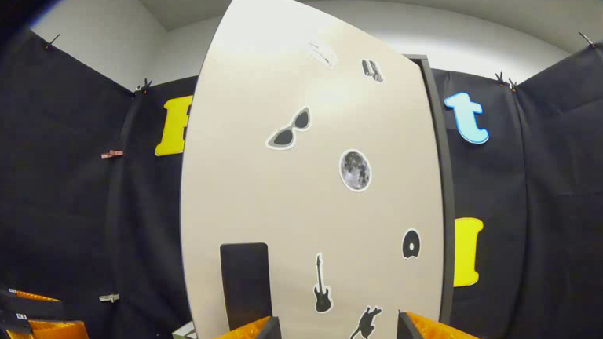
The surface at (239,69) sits 193 mm from the camera.
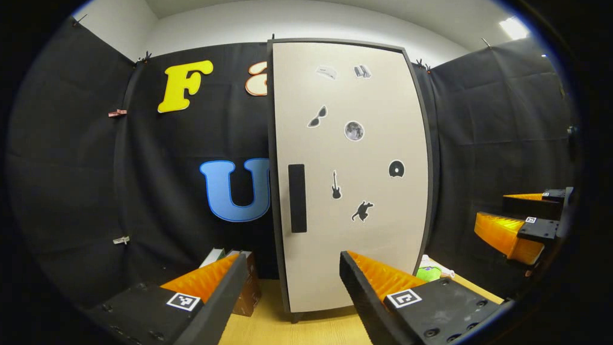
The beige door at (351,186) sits 389 mm from the camera.
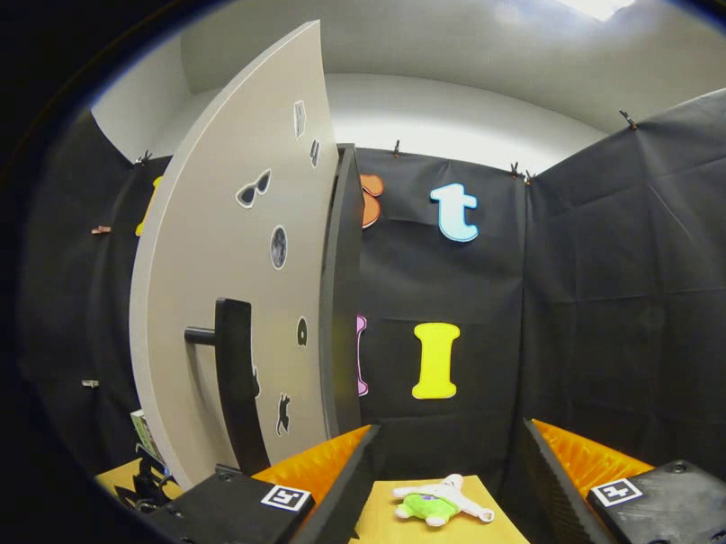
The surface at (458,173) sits 1022 mm from the camera.
